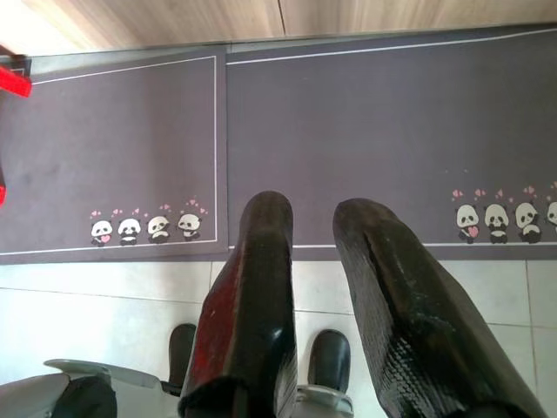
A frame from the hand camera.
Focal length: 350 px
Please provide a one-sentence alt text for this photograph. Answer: A downward view of two black gripper fingers above a pale tiled floor with dark grey mats in front of a wood-grain surface.
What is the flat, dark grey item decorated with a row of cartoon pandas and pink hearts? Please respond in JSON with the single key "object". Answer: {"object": "floor mat"}
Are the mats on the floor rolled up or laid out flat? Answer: The mats are laid out flat on the floor.
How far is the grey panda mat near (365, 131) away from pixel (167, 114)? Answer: Going straight from the grey panda mat near (365, 131) to pixel (167, 114) covers 41.8 cm.
